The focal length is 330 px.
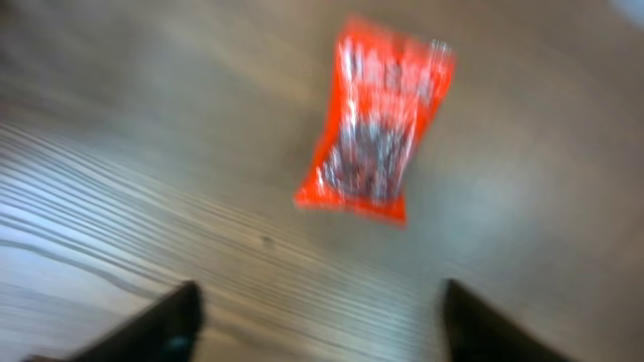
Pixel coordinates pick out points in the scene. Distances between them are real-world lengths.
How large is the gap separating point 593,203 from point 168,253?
0.493 metres

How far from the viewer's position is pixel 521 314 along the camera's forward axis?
1.398 feet

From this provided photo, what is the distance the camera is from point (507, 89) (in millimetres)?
336

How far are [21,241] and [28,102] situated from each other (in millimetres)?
132

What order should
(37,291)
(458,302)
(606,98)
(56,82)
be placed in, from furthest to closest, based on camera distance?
(606,98), (37,291), (56,82), (458,302)

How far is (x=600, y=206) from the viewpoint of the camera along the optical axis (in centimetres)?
39.7

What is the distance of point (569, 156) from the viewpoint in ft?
1.215

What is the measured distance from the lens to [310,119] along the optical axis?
314 mm

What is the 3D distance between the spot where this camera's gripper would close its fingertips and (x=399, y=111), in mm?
233

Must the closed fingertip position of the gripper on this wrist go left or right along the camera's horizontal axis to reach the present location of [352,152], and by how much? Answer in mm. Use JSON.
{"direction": "right", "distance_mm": 28}

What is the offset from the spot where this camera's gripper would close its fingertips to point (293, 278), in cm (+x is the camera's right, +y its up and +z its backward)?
(-3.1, -7.2, -26.3)

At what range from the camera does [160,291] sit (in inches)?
13.35

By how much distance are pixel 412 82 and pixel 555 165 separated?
211 mm

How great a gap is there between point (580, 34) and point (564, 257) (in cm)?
26.4

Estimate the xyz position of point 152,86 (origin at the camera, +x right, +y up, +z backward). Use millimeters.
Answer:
(-149, 83, -285)

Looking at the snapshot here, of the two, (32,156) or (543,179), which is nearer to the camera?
(32,156)

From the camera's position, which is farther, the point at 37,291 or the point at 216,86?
the point at 37,291

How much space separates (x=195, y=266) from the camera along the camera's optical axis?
13.28 inches

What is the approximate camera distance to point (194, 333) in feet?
0.310

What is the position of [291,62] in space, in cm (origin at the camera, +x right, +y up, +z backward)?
(-2.9, 10.8, -29.7)

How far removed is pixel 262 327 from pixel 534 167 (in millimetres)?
359

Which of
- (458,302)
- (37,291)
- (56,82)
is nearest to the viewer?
(458,302)

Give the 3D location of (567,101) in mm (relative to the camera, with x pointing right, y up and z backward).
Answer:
(266, 87, -351)

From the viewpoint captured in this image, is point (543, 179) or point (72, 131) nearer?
point (72, 131)

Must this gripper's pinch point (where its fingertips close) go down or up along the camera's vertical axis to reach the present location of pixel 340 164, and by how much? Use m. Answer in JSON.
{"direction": "up", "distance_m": 0.049}

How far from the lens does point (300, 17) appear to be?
0.945 feet

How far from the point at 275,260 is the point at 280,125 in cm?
14.4
